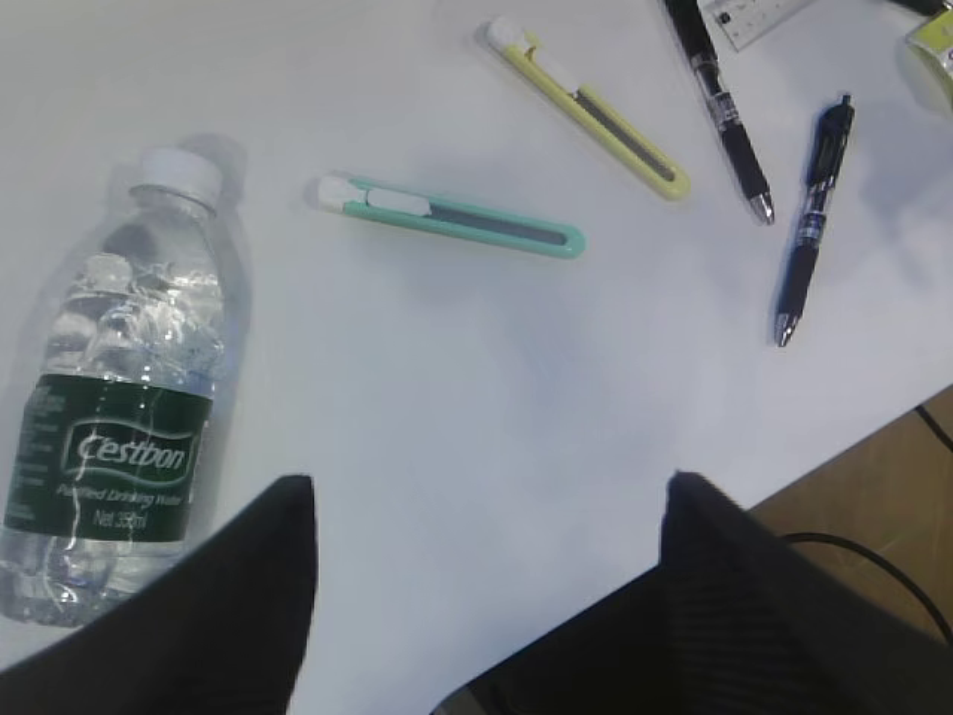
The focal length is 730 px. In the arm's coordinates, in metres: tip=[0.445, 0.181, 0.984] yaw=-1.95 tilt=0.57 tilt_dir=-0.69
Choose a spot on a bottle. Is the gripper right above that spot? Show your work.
Bottle: pixel (116, 410)
Going straight down, the gripper lands at: (392, 485)
Offset right in the image ≈ -0.100 m
Offset up in the image ≈ 0.028 m
Image right, in the arm's axes = (cos(yaw), sin(yaw)) = (cos(-1.95), sin(-1.95)) = (-0.370, -0.929)
Image up, in the arm's axes = (-sin(yaw), cos(yaw)) = (0.929, -0.370)
Move = offset right × image right + offset up × image up = -0.100 × (-0.370, -0.929) + 0.028 × (0.929, -0.370) = (0.063, 0.083) m
Target = tip + move = (0.445, 0.181) + (0.063, 0.083) = (0.508, 0.264) m
Length of the move = √(0.063² + 0.083²) = 0.104 m
Lined up (within 0.02 m)? 0.104 ≥ 0.02, so no
